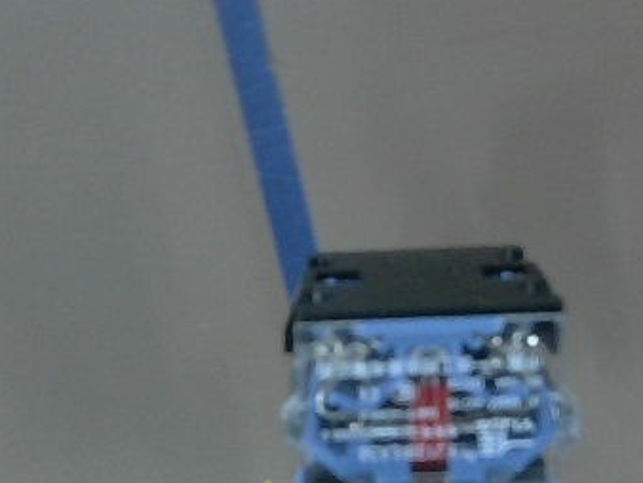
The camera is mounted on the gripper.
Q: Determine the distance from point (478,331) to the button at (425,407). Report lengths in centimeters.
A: 1.1 cm
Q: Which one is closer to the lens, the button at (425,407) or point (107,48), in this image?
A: the button at (425,407)
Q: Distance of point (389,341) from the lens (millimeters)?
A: 106 mm
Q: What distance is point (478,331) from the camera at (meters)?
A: 0.106 m
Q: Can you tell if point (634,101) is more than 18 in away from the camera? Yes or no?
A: no
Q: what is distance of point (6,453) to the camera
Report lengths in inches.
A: 8.8 in
